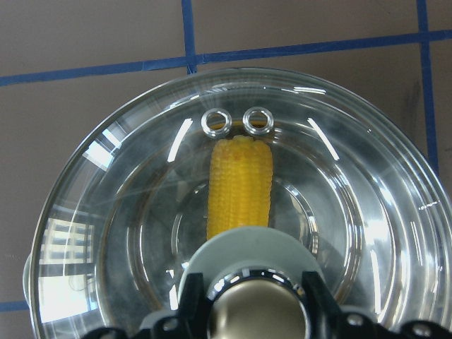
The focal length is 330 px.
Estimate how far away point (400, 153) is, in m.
0.194
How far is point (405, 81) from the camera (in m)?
0.334
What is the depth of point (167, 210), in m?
0.266
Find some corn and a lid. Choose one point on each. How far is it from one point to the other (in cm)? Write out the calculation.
Corn: at (241, 162), depth ~ 24.4 cm
Lid: at (328, 201), depth ~ 26.3 cm
Difference in the image plane ~ 7.8 cm
Depth difference = 26.3 - 24.4 = 1.9 cm
Distance = sqrt(difference in the image plane**2 + depth difference**2) = sqrt(7.8**2 + 1.9**2) = 8.0 cm
